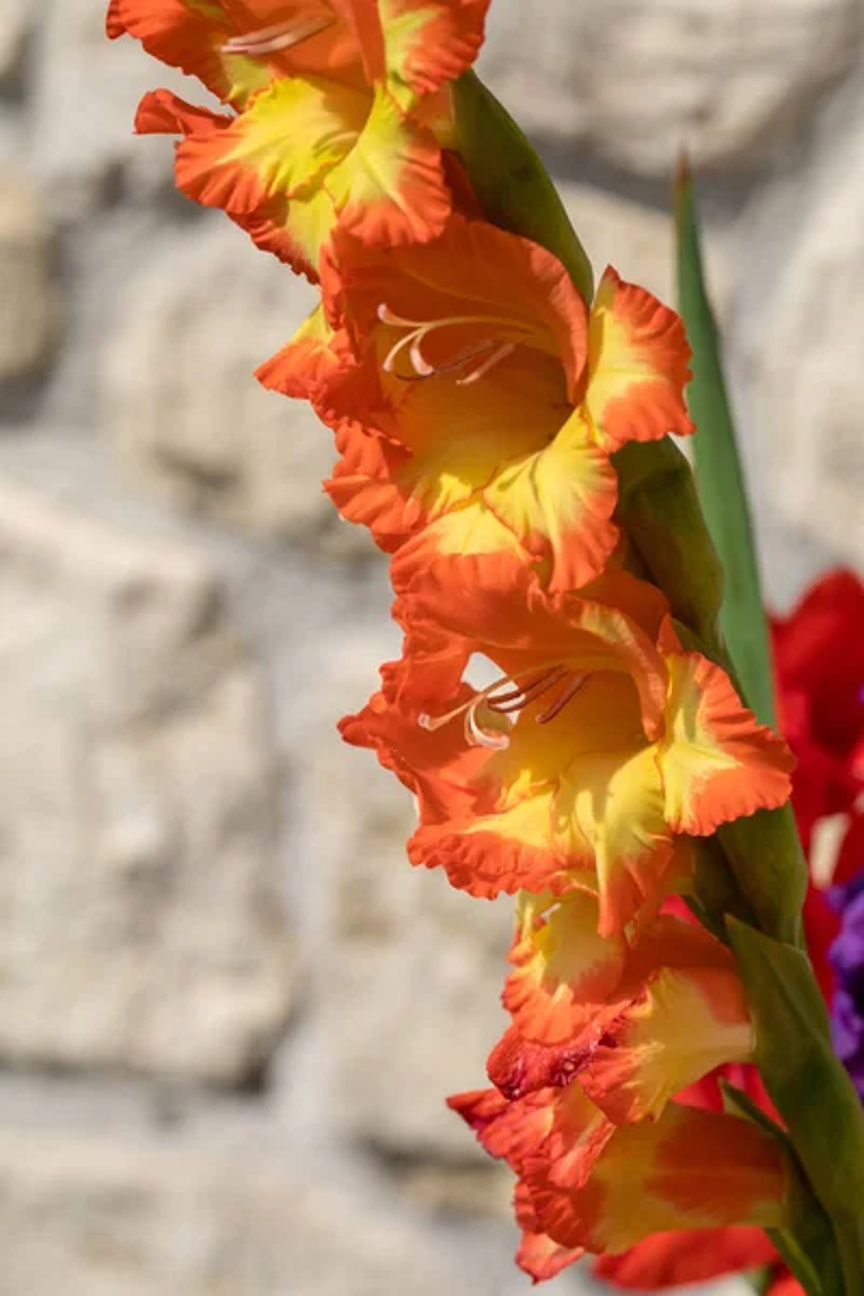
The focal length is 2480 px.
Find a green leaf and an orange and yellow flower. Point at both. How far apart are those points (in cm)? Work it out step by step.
Green leaf: at (720, 469), depth ≈ 76.8 cm
Orange and yellow flower: at (567, 746), depth ≈ 59.1 cm
Difference in the image plane ≈ 9.7 cm
Depth difference = 76.8 − 59.1 = 17.7 cm
Straight-line distance = √(difference in the image plane² + depth difference²) = √(9.7² + 17.7²) = 20.2 cm
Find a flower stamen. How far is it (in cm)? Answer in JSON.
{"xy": [508, 705], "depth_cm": 58.7}
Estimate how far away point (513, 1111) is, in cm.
62.2
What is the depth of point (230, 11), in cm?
53.4
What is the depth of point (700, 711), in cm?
54.7
